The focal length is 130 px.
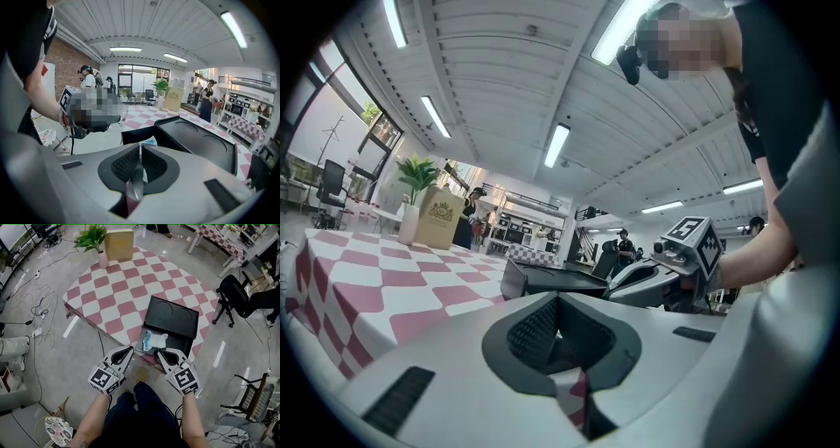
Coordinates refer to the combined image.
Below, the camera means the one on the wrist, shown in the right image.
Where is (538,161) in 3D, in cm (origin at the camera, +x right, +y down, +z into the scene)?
(-53.6, -145.3, 293.0)

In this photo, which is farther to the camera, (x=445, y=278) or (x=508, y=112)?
(x=508, y=112)

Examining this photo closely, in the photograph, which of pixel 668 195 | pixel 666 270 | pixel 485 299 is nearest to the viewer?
pixel 666 270

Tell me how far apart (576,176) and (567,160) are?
68.2 cm

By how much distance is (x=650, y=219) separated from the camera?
15.360 ft

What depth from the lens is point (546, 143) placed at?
96.15 inches

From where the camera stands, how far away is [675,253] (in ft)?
0.52

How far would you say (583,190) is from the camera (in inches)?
167.08

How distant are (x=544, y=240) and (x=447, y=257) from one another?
6.329 feet

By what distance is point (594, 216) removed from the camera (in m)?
5.21

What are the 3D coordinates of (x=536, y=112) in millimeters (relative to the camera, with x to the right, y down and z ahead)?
(-411, -1860, 1822)

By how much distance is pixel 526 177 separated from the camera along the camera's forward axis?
4123 millimetres

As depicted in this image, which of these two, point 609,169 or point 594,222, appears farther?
point 594,222

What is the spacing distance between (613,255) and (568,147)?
90.37 inches

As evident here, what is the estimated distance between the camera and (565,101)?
61.34 inches

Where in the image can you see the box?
(551,279)

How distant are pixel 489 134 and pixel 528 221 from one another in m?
2.43

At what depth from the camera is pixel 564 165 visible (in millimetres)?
2645
